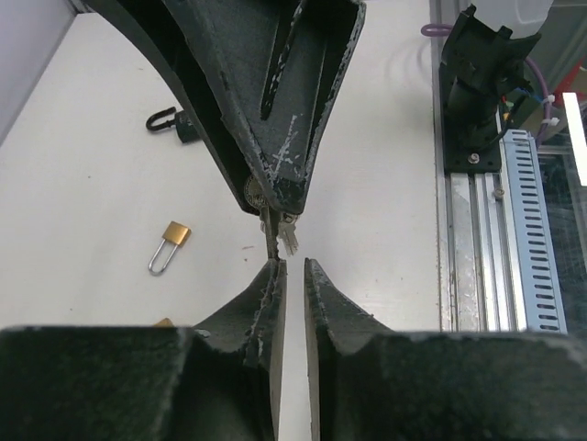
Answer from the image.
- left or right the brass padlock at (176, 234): Left
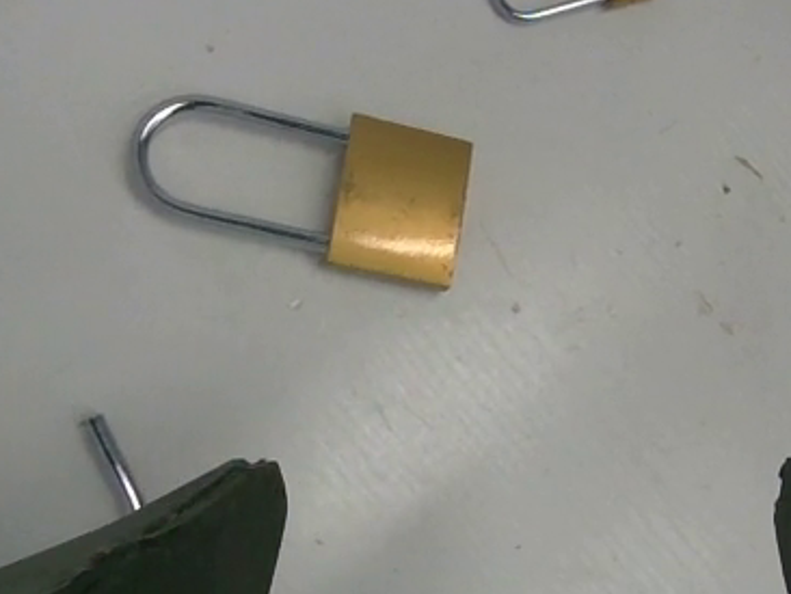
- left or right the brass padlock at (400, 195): Left
